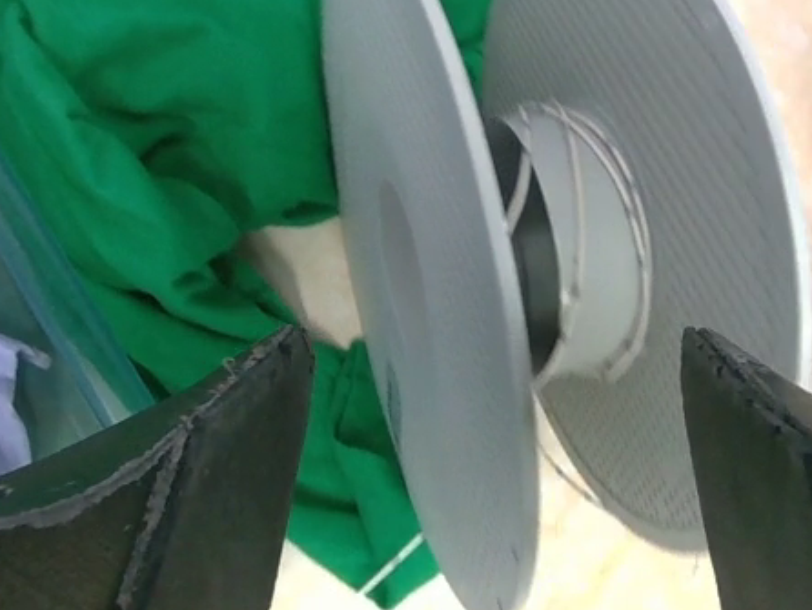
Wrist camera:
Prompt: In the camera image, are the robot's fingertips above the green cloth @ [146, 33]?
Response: no

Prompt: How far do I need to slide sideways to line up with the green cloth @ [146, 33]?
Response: left by 116 mm

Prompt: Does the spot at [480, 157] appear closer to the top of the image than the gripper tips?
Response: yes

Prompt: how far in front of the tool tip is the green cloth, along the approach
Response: around 140 mm

